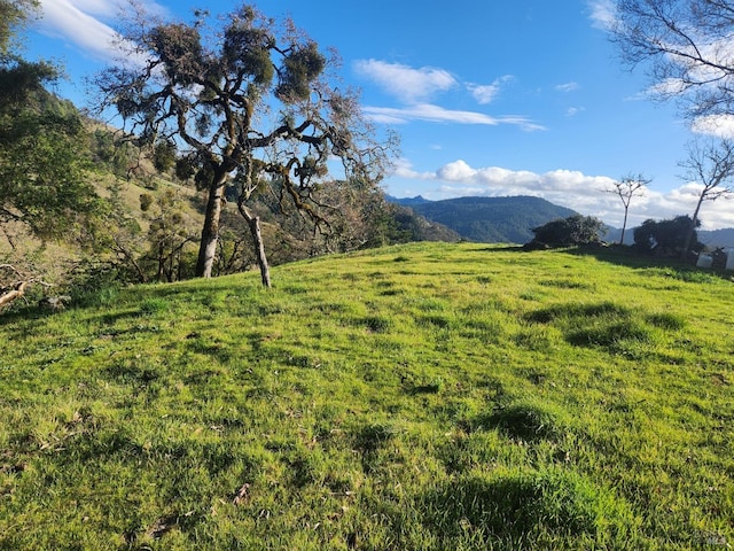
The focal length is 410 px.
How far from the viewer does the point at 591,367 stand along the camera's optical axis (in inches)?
278

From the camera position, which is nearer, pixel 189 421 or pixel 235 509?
pixel 235 509

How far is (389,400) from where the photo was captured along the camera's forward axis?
610 cm

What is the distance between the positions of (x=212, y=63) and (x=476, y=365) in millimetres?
16813

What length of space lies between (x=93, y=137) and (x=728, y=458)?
23.8 metres

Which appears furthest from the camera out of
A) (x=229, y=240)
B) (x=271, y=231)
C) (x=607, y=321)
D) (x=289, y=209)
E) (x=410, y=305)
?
(x=271, y=231)

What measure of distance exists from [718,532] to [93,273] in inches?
812

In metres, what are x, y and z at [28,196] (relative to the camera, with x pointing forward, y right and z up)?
(16.19, -13.50, 3.13)

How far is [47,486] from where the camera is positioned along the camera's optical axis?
4211 millimetres

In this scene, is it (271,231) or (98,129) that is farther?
(271,231)

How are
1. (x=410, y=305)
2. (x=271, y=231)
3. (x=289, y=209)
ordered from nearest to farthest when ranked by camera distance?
(x=410, y=305) → (x=289, y=209) → (x=271, y=231)

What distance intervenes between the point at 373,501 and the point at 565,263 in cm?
1931

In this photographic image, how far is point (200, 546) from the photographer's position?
347cm

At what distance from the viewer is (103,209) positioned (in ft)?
60.1

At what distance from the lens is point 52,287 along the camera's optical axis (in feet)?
42.2

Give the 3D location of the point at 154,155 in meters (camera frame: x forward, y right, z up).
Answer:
(17.83, -9.34, 5.26)

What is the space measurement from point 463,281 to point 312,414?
9607mm

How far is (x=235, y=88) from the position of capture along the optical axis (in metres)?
18.6

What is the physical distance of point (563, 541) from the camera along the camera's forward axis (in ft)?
10.9

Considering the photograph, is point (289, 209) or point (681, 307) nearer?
point (681, 307)

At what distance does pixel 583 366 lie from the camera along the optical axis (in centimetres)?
712

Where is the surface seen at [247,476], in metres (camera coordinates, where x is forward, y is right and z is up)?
(4.34, -1.28, -2.15)

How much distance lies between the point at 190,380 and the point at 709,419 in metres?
7.51
